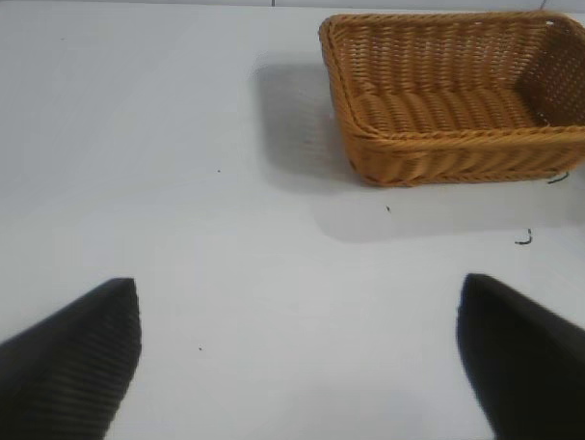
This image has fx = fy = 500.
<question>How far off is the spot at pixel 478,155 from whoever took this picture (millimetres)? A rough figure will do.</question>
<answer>422 millimetres</answer>
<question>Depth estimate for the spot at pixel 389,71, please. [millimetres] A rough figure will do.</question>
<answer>535 millimetres</answer>
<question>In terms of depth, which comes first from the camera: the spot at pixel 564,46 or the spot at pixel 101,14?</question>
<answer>the spot at pixel 564,46</answer>
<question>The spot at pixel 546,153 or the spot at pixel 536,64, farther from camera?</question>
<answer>the spot at pixel 536,64</answer>
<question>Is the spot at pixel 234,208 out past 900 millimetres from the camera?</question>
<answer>no</answer>
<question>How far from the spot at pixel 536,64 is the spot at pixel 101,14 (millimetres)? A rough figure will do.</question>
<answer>518 millimetres</answer>
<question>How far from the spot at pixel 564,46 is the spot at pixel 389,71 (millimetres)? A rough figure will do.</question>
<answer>176 millimetres</answer>
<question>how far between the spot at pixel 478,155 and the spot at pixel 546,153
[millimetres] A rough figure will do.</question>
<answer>68 millimetres</answer>
